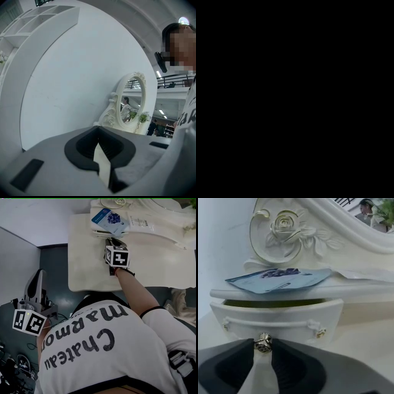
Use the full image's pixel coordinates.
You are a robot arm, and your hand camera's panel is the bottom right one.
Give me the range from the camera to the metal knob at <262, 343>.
I'd say 9.7 cm.
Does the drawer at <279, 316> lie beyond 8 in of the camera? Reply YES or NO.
NO
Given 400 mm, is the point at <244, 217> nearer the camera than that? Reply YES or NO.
YES
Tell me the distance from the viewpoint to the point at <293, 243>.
Roughly 18.1 cm from the viewpoint.
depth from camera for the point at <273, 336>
Its depth is about 10.8 cm.
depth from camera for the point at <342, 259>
It's about 20.8 cm away.
